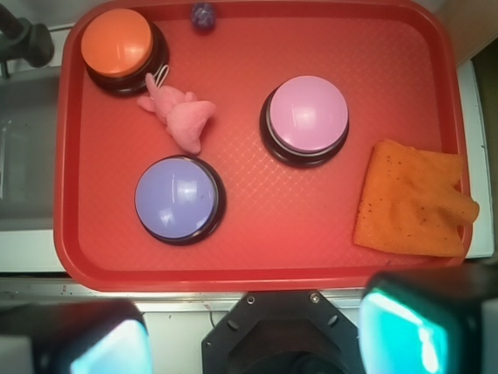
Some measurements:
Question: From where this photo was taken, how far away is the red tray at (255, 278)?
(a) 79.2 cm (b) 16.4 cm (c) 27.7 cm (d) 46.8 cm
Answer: c

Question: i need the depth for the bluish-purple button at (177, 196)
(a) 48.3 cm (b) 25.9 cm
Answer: b

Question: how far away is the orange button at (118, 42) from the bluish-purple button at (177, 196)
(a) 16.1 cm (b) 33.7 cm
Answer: a

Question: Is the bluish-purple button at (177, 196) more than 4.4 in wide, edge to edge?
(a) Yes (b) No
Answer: b

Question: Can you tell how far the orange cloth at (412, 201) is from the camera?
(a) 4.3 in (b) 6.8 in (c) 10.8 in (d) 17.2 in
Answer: c

